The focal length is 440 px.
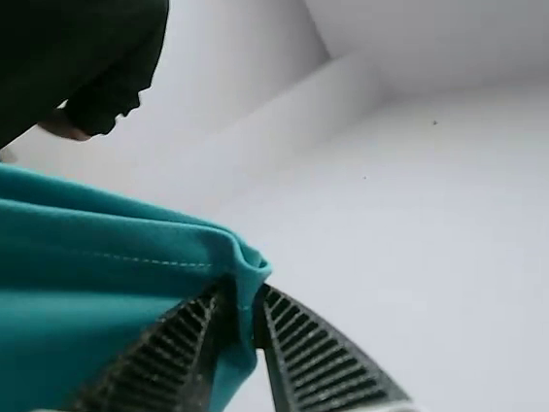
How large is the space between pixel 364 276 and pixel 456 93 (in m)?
0.72

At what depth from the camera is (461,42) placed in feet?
3.60

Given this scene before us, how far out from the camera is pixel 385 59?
1330mm

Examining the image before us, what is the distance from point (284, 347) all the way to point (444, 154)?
86.3cm

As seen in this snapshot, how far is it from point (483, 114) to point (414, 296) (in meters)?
0.57

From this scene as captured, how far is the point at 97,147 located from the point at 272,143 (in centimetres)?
51.5

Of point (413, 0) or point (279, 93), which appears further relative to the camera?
point (279, 93)

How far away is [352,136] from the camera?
4.129 ft

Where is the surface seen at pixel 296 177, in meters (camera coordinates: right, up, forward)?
(0.060, 0.077, 1.181)

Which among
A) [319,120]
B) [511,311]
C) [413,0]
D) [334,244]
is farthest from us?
[319,120]

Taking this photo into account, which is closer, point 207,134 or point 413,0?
point 413,0

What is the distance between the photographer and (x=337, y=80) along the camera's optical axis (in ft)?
4.55

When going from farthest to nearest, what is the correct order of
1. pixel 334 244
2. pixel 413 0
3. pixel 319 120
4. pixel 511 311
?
pixel 319 120
pixel 413 0
pixel 334 244
pixel 511 311

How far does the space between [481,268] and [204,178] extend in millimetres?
874

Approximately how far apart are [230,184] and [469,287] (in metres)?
0.84

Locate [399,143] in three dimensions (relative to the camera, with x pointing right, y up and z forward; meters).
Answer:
(0.296, 0.148, 1.046)

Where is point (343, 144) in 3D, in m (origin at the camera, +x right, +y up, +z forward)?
(0.192, 0.172, 1.230)

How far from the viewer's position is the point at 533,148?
749mm

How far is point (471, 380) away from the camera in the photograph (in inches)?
17.31

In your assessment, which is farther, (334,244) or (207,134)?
(207,134)

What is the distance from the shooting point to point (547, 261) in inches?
20.54

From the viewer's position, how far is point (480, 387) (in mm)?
429

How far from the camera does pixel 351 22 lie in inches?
53.22
